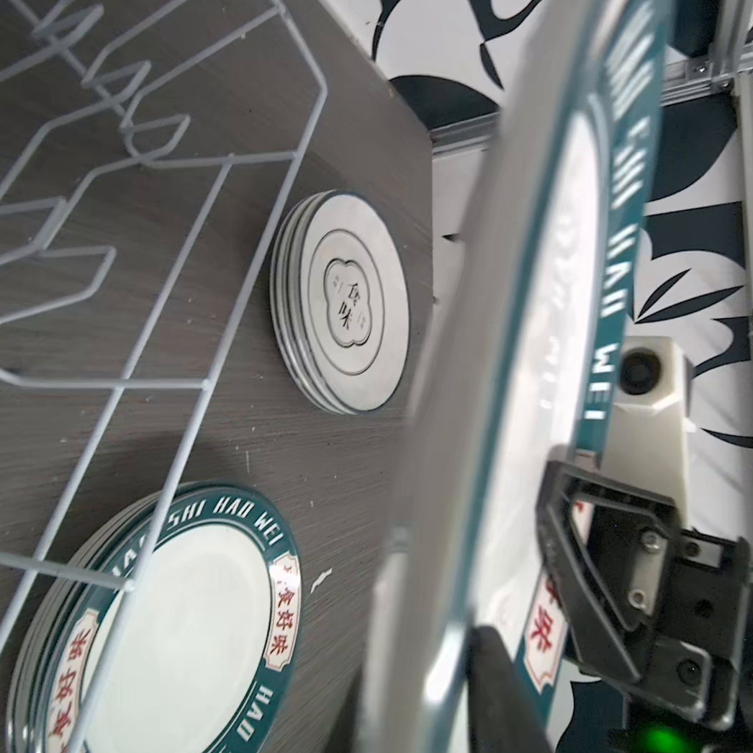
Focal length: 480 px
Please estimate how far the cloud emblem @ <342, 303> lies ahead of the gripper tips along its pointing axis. 40.1 cm more.
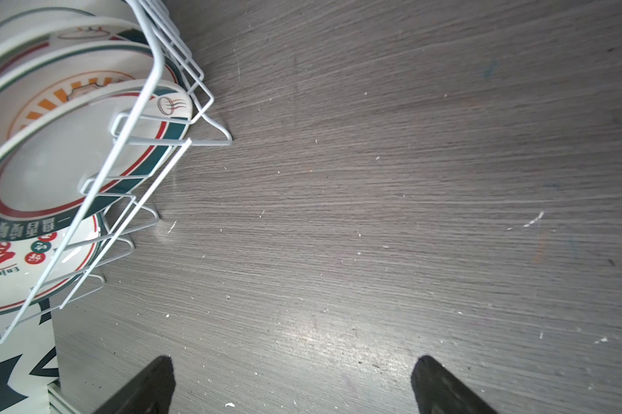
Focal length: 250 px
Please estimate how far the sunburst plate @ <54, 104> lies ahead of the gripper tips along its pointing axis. 10.2 cm more.
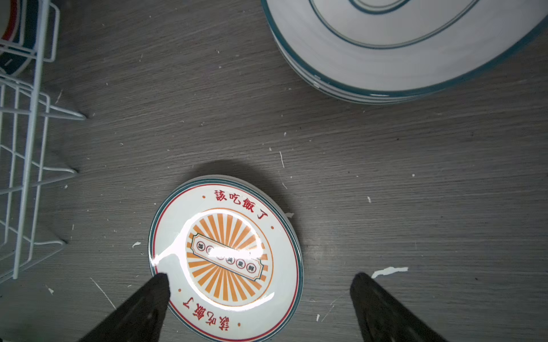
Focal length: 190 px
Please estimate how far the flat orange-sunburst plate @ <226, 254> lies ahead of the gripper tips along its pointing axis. 8.7 cm more.
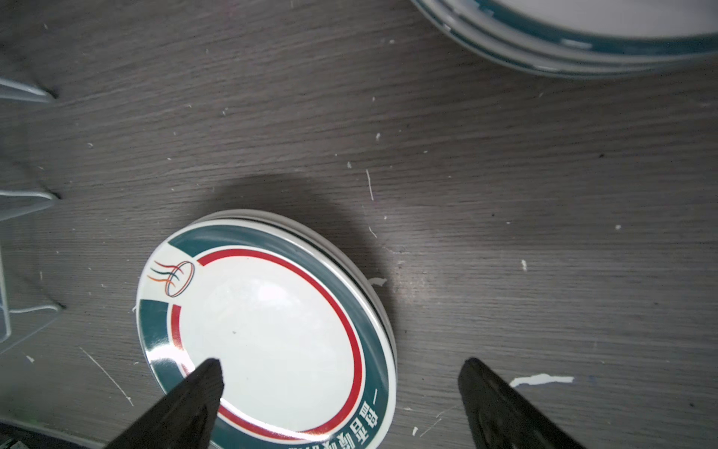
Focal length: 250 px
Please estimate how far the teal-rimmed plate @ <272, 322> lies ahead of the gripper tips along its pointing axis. 5.2 cm more.
